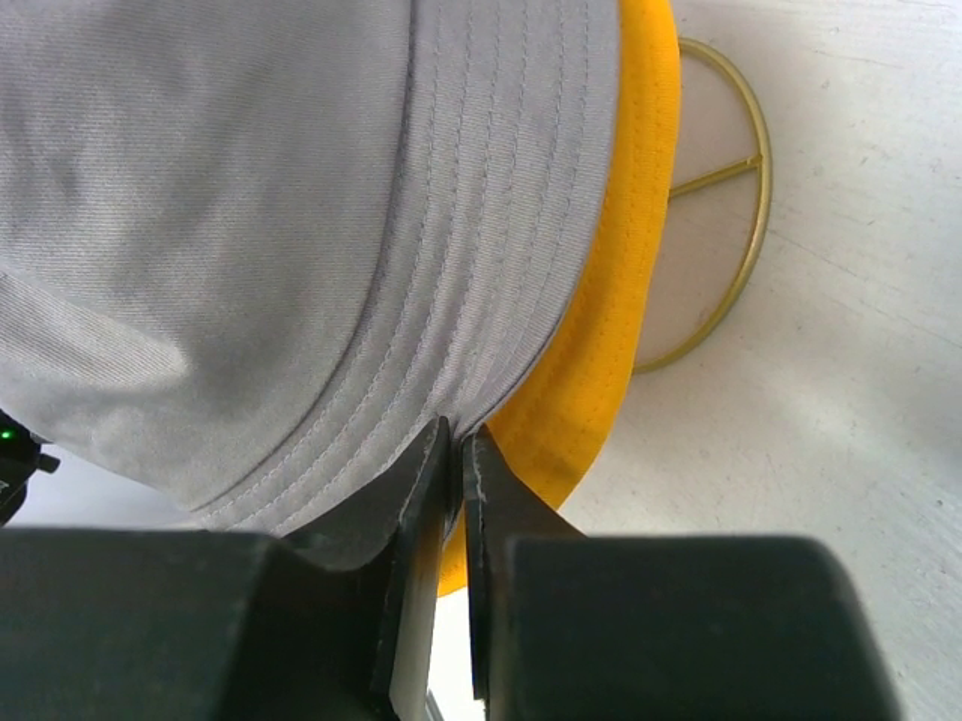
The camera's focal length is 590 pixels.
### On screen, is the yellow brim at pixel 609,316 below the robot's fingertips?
No.

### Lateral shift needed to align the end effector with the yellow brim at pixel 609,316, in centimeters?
3.7 cm to the right, more or less.

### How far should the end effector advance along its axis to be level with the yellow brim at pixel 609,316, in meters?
It's 0.020 m.

